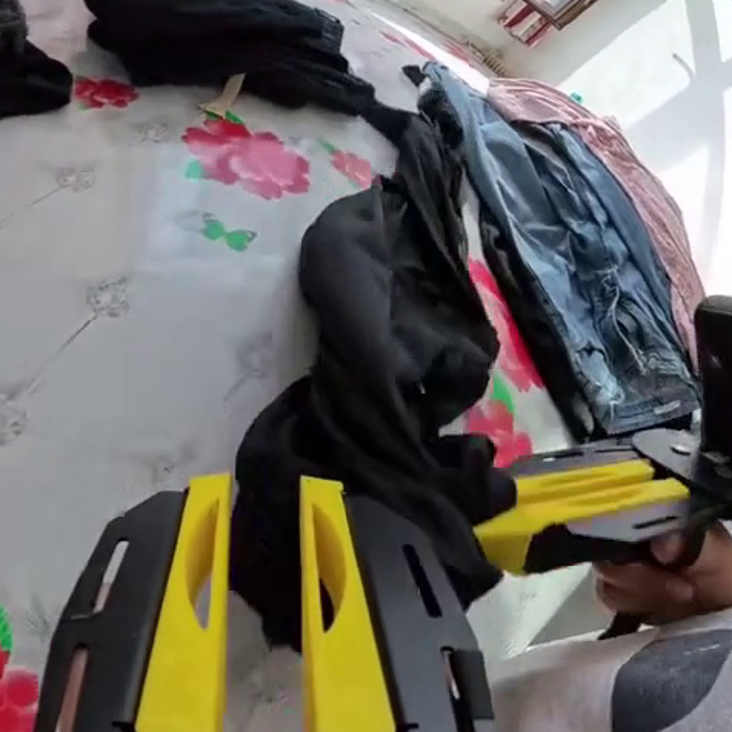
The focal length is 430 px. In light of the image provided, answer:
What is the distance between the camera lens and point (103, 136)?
0.33 metres

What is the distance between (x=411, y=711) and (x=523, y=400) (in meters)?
0.47

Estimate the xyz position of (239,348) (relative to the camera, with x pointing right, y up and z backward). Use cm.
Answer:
(-8.8, 1.4, -29.7)

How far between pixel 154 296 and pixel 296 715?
288 millimetres

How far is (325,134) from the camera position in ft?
1.73

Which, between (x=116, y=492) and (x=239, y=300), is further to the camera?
(x=239, y=300)

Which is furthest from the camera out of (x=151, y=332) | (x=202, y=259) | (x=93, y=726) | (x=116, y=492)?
(x=202, y=259)

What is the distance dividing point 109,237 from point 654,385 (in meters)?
0.77

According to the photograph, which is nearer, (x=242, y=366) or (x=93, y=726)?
(x=93, y=726)

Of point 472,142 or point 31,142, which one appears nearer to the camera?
point 31,142

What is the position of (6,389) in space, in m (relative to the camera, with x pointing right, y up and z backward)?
(-0.200, -0.002, -0.190)

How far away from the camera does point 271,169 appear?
424 millimetres

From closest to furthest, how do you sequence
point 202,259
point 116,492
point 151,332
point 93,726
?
1. point 93,726
2. point 116,492
3. point 151,332
4. point 202,259

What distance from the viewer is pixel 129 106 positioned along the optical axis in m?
0.36

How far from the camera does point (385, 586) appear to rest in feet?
0.27

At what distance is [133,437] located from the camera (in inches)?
8.82

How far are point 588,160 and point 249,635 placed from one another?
0.90 metres

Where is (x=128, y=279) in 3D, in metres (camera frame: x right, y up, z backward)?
(-0.159, 0.067, -0.271)

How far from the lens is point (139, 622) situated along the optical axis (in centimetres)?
6.1

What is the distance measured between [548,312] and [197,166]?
45.8 centimetres

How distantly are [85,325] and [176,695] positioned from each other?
252 millimetres

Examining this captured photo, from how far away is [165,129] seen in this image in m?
0.37

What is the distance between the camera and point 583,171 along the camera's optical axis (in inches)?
28.79
